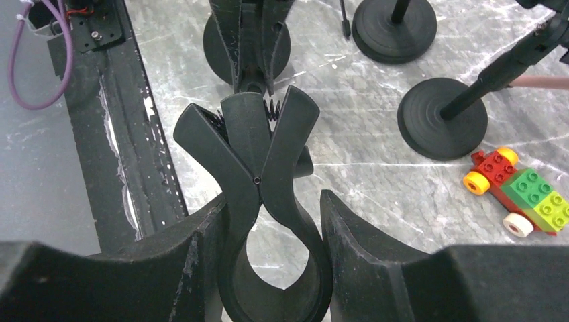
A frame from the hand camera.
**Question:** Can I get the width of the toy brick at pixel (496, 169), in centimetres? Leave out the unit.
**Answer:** 3

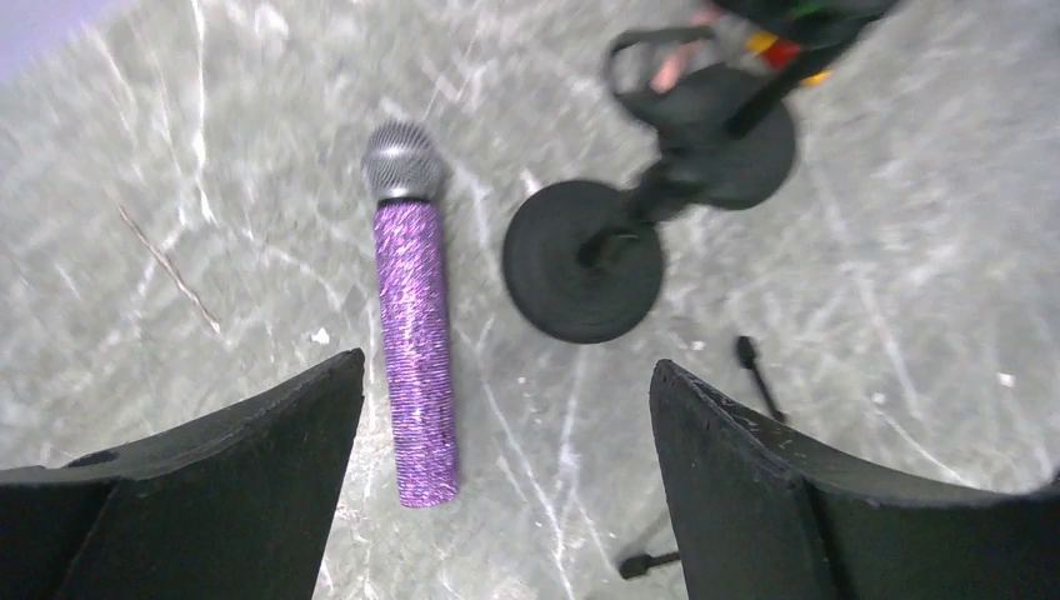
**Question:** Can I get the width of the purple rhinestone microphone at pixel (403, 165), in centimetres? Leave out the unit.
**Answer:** 4

